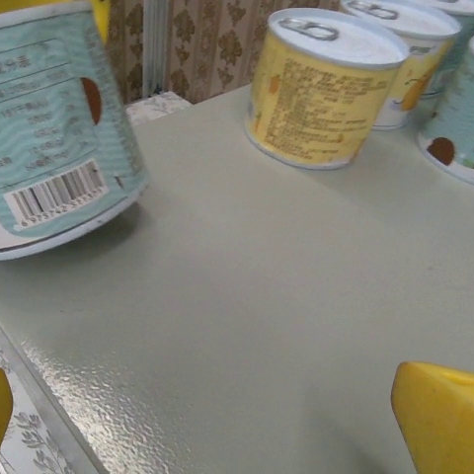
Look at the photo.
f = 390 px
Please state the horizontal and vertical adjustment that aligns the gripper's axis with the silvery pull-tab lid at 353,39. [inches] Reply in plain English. 3.3 inches right and 3.2 inches up should do it.
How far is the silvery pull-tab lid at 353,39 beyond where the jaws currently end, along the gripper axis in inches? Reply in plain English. About 6.3 inches.
